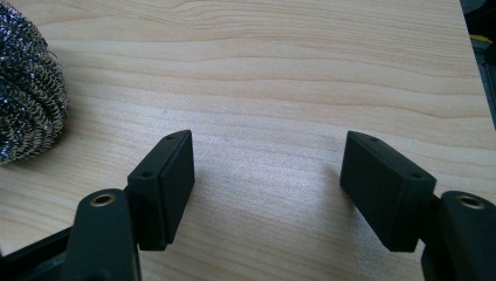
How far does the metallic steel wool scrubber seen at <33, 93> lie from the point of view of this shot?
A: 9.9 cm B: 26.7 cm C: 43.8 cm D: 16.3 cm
A
